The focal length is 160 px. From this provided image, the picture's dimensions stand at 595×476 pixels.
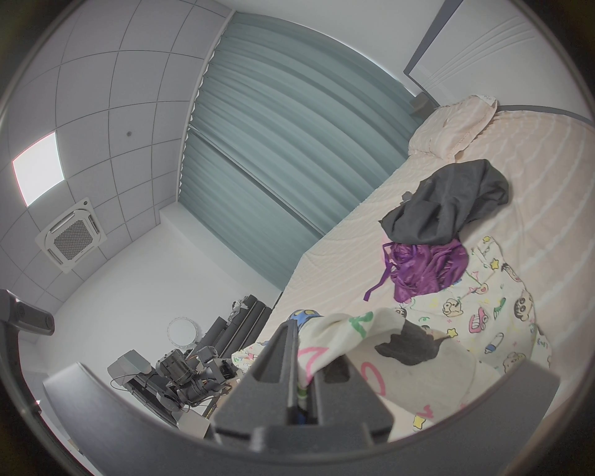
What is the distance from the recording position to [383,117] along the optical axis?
3.792ft

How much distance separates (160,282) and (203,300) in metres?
0.849

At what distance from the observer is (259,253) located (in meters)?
2.650

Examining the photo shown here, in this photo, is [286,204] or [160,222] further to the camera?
[160,222]

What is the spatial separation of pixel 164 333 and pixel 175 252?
58.67 inches

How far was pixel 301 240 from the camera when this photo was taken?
2.151 meters

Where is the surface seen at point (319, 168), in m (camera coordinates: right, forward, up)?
(0.237, 1.578, 0.721)

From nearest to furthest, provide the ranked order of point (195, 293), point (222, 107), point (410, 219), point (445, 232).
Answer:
point (445, 232) → point (410, 219) → point (222, 107) → point (195, 293)

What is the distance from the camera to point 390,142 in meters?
1.213

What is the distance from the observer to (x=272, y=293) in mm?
2938

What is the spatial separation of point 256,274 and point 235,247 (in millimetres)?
642

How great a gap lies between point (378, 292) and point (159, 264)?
337.6 cm

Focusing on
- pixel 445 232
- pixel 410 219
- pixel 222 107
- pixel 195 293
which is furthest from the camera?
pixel 195 293

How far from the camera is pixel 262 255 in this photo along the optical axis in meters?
2.647

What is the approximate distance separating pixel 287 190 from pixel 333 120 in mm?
912

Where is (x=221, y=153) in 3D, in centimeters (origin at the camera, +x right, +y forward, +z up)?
(-102.7, 188.8, 114.3)

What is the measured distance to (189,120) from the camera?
5.749 feet

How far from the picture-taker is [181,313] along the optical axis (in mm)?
2168

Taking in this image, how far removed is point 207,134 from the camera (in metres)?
1.791

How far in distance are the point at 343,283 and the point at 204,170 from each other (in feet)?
8.325

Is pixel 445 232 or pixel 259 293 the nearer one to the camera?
pixel 445 232

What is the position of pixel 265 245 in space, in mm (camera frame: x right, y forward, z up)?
(-494, 2495, -119)
